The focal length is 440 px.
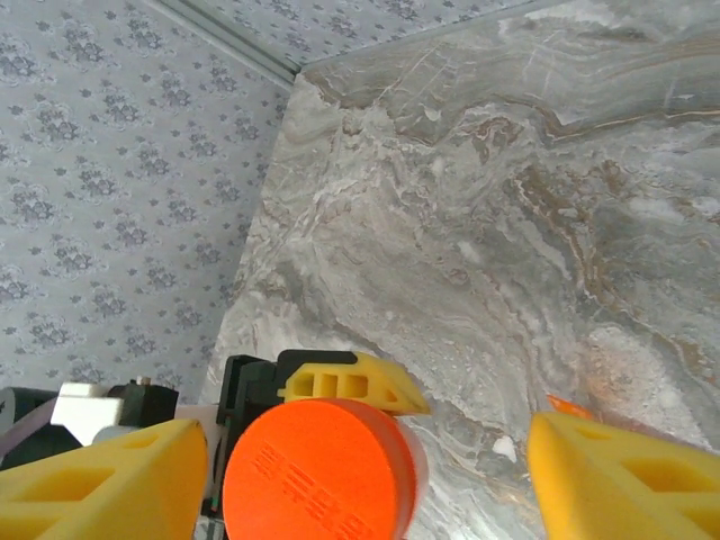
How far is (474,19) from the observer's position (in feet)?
1.630

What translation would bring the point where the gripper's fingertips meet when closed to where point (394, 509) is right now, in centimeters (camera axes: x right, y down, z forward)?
(0.7, 2.3, 1.4)

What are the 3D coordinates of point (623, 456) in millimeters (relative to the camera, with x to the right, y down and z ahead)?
(42, 30, 70)

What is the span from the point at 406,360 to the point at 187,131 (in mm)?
530

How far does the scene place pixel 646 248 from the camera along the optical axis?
1.059ft

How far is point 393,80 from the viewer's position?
571mm

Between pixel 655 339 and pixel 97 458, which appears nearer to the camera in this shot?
pixel 97 458

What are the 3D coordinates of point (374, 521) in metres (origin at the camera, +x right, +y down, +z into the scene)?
(0.003, 0.062, 0.108)

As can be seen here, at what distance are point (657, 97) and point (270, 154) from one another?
0.632 m

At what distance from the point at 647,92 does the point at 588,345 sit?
0.207 m

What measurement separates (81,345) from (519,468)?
0.641m

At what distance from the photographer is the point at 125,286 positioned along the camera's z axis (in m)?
0.694

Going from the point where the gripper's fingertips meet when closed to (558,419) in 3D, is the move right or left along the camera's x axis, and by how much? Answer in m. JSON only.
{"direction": "right", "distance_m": 0.037}

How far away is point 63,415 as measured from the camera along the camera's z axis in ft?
0.551

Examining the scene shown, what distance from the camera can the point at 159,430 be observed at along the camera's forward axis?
0.276ft

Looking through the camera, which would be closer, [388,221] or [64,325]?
[388,221]

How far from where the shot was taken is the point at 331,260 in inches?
22.73

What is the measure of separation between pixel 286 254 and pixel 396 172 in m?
0.219

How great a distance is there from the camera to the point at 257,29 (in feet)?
2.315

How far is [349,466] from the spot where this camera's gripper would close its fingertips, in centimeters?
2.5

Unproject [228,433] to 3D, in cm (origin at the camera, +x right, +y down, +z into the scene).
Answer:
(-6.2, 7.6, 20.5)

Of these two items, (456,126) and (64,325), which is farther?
(64,325)

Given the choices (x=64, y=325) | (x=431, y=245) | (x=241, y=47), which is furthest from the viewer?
(x=241, y=47)

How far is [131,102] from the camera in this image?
25.75 inches

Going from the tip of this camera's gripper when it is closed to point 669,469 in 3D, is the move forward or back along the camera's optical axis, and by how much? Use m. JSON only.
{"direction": "back", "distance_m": 0.023}

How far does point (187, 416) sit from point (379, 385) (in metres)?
0.089

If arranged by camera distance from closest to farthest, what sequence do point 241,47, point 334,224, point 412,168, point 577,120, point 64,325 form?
point 577,120 < point 412,168 < point 334,224 < point 64,325 < point 241,47
